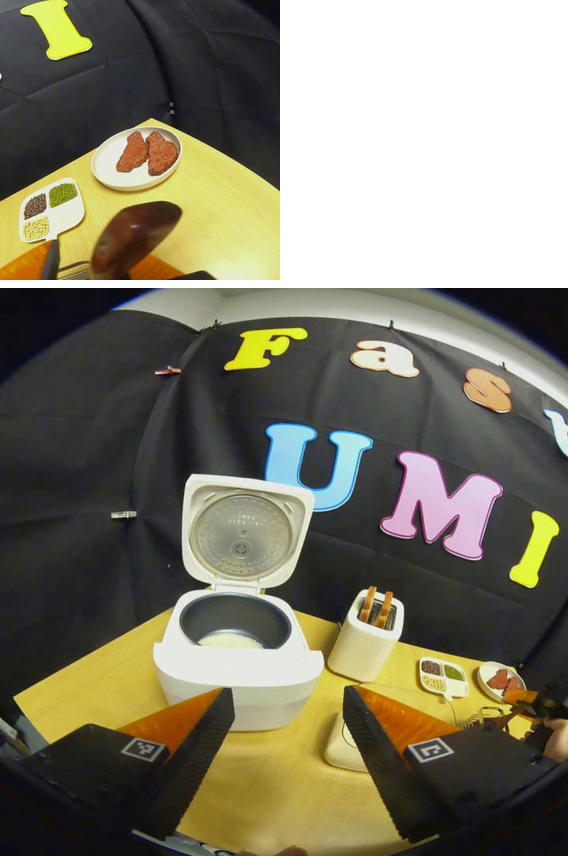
Kindly provide the distance between the plate located at (109, 164) and pixel (90, 32). I need it in mm. Number only.
=> 505
Would you say the plate located at (109, 164) lies more than 620 millimeters from where the camera is? Answer yes or no.
=> No
In this picture, how far from the camera is pixel (138, 198)? I need it in mm. Number only.
=> 290
